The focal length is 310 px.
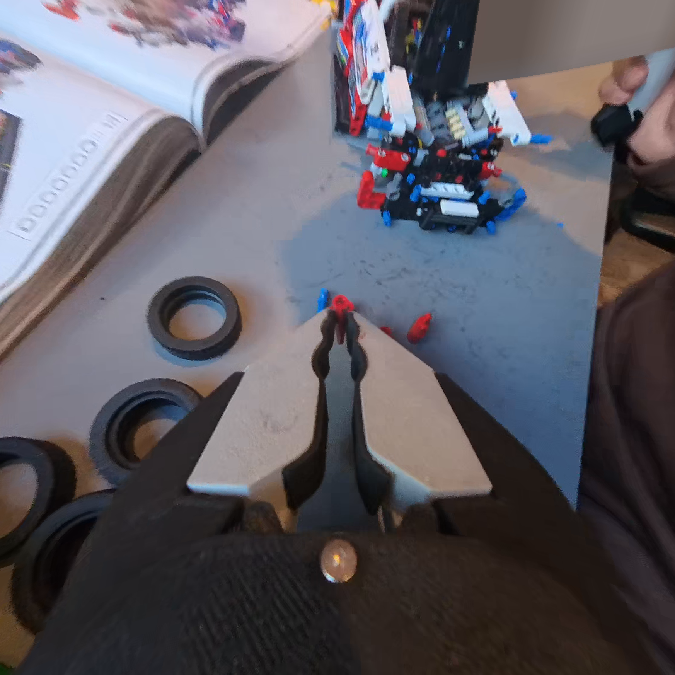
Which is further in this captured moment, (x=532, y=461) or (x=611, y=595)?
(x=532, y=461)

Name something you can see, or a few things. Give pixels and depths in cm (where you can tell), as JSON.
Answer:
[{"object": "half-built lego car", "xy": [433, 153], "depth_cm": 22.0}, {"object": "small red lego pin", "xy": [340, 307]}, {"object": "grey table", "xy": [453, 293], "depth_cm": 20.4}, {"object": "open instruction book", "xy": [91, 133], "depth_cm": 16.2}]

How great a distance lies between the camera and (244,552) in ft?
0.165

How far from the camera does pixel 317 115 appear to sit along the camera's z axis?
0.254 metres

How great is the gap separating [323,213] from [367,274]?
0.177ft

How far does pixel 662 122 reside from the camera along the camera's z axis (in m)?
0.272

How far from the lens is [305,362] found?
0.099 meters

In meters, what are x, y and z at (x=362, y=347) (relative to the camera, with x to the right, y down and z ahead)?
(0.009, 0.003, 0.106)

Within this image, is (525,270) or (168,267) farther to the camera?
(525,270)

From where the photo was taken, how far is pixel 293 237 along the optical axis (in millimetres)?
201

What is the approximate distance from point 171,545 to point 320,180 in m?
0.227

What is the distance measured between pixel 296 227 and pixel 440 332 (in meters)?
0.114

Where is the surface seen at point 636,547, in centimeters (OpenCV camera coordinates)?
(17.5, 12.3, 17.7)

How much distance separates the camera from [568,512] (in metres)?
0.059

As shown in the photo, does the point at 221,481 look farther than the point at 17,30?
No

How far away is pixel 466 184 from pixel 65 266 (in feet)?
0.788

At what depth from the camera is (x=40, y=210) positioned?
0.151 meters

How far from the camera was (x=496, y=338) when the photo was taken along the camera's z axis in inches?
7.68
